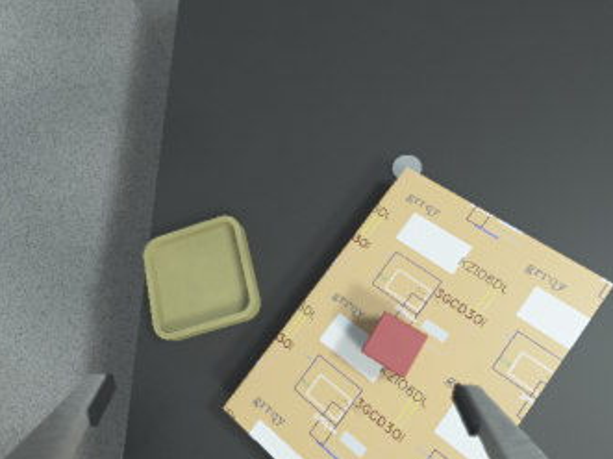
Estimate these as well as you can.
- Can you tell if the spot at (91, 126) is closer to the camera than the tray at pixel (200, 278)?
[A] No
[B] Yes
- [A] No
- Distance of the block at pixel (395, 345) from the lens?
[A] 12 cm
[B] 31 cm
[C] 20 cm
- [B] 31 cm
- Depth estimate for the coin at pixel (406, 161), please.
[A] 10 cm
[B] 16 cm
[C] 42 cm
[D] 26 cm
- [C] 42 cm
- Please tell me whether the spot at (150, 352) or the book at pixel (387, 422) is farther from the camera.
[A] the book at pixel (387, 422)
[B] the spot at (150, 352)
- [B] the spot at (150, 352)
